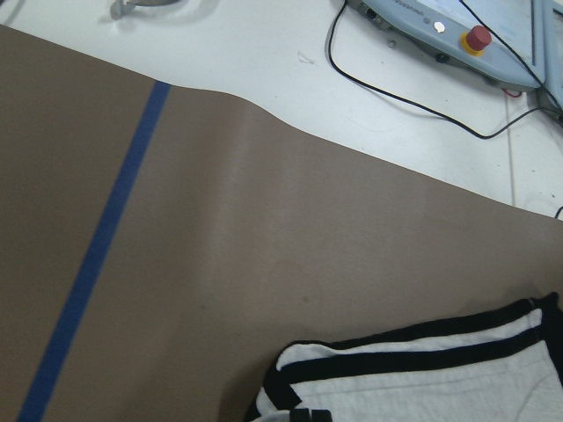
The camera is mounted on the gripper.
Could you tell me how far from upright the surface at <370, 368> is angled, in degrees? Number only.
81

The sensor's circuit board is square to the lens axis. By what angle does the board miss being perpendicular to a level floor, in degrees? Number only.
61

